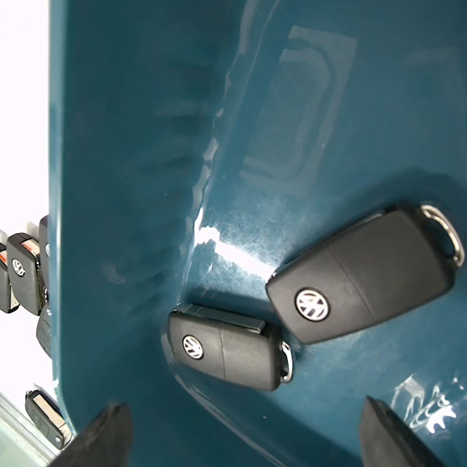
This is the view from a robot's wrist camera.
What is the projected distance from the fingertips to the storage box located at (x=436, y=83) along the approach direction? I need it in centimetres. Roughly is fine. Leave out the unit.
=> 4
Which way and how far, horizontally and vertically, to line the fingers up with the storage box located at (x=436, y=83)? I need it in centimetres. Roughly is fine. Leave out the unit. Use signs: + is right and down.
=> [6, -9]
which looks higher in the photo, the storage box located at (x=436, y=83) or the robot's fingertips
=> the storage box located at (x=436, y=83)
